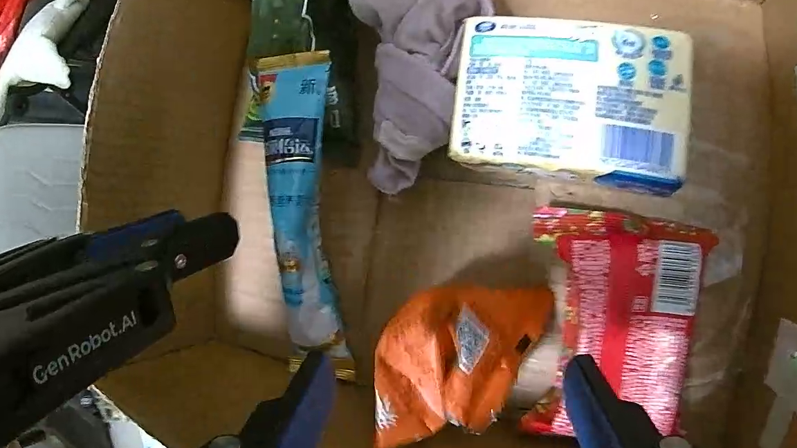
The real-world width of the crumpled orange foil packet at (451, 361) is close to 6.2 cm.
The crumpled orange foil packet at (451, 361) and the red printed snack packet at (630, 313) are 7.5 cm apart.
